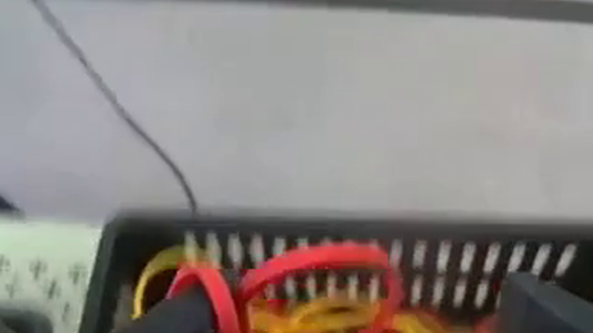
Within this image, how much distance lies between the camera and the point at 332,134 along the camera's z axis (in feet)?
4.478

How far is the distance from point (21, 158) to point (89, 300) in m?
1.423

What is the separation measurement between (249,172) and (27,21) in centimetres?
81.2

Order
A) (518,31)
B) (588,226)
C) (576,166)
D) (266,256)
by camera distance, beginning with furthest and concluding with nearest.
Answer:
(518,31) > (576,166) > (266,256) > (588,226)

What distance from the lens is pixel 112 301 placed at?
0.172 meters

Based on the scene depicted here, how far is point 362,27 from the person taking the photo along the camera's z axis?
1.500 meters

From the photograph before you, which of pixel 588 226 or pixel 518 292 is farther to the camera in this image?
pixel 588 226

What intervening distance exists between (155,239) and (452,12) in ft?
4.673

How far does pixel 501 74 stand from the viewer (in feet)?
4.514

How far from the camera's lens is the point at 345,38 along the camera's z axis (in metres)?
1.492

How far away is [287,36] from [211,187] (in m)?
0.438

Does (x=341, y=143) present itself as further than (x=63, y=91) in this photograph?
No

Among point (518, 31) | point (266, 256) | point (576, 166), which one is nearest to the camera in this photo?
point (266, 256)

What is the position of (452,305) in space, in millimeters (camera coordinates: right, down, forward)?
(50, 45, 192)

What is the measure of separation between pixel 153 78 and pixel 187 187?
333 millimetres

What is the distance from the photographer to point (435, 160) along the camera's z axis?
1294 millimetres

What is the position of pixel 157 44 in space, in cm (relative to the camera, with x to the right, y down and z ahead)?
(-35.2, -30.9, 157.2)

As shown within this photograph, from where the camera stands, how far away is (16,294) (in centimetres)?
22.8

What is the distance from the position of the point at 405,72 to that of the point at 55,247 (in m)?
1.254

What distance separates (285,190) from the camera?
1315 mm

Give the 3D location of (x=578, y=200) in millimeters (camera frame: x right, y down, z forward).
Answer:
(573, 69, 1204)

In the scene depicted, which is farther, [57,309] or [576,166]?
[576,166]

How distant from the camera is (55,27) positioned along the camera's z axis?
165.2 cm
